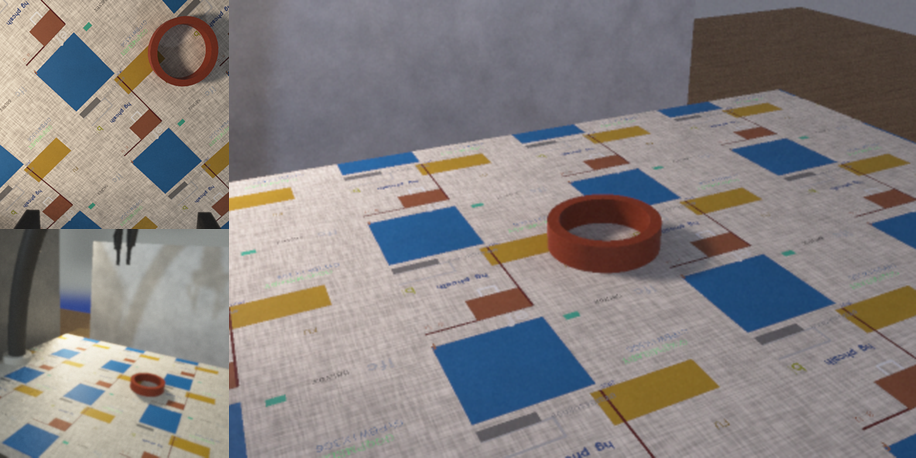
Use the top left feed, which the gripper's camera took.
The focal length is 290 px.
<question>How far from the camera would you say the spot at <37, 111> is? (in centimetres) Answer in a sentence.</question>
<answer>Along the camera's viewing axis, the spot at <37, 111> is 43.3 centimetres out.</answer>
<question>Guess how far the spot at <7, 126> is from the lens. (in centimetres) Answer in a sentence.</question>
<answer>The range from the camera to the spot at <7, 126> is 43.7 centimetres.</answer>
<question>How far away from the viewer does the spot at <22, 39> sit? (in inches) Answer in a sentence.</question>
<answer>In camera coordinates, the spot at <22, 39> has a depth of 16.0 inches.</answer>
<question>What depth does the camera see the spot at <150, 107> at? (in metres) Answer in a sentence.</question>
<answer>The spot at <150, 107> sits 0.436 metres from the camera.</answer>
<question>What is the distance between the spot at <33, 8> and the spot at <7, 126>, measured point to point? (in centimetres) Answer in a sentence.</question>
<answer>Between the spot at <33, 8> and the spot at <7, 126>, the distance is 17.5 centimetres.</answer>
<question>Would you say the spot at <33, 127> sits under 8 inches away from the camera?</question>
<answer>nope</answer>
